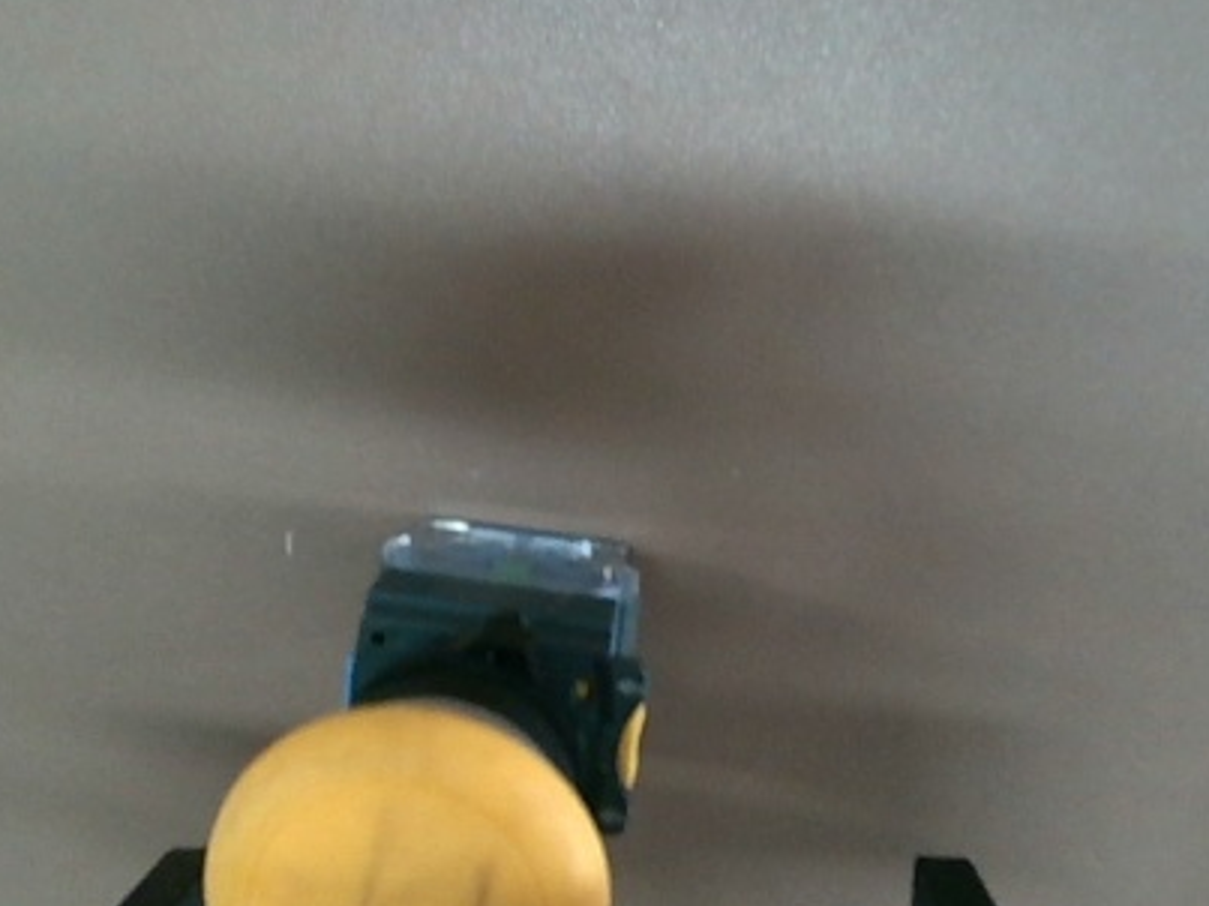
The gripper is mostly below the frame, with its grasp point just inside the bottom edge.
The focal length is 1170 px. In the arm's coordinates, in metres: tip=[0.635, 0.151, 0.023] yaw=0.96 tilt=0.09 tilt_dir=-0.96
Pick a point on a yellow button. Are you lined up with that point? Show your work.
Yellow button: at (412, 886)
Where the gripper would land: (595, 798)
Error right in the picture ≈ -0.010 m
Error up in the picture ≈ 0.032 m (measured parallel to the ground, though from here the point appears below the landing spot)
Picture right, in the arm's axes = (cos(yaw), sin(yaw)) = (cos(0.96), sin(0.96)) = (0.574, 0.819)
Picture up, in the arm's axes = (-sin(yaw), cos(yaw)) = (-0.819, 0.574)
Move = error right · picture right + error up · picture up = -0.010 · (0.574, 0.819) + 0.032 · (-0.819, 0.574) = (-0.032, 0.010) m
Target = tip + move = (0.635, 0.151) + (-0.032, 0.010) = (0.603, 0.161) m
Distance to move = √((-0.032)² + 0.010²) = 0.034 m
Lined up (within 0.02 m)? 0.034 ≥ 0.02, so no
